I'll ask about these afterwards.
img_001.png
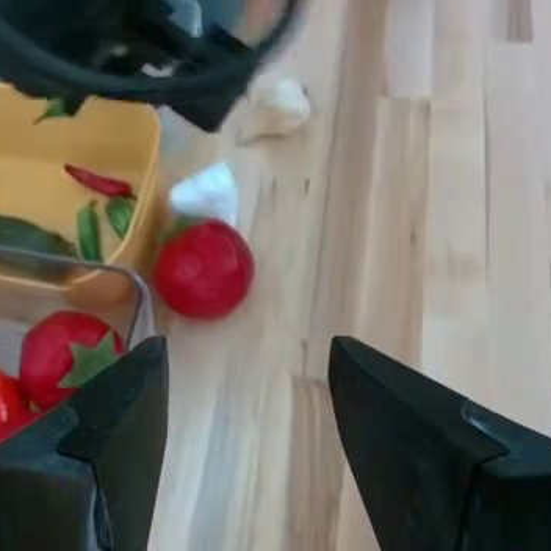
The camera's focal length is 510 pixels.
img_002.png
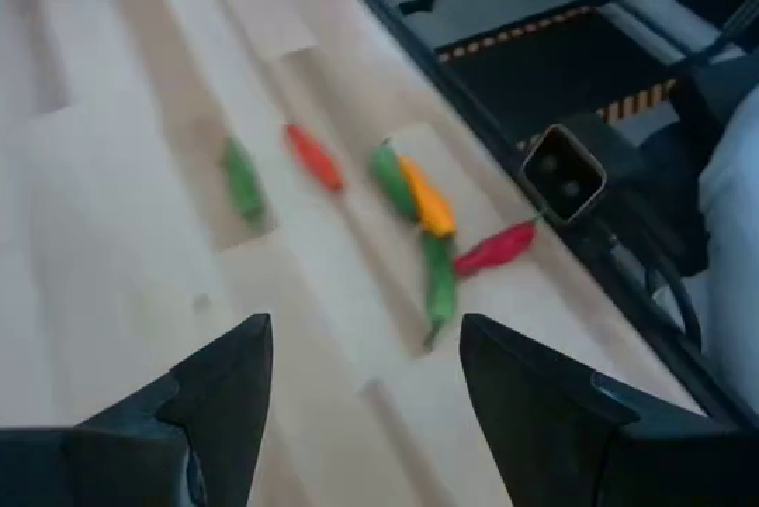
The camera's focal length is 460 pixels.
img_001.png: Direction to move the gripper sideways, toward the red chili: left.
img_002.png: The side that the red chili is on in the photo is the right.
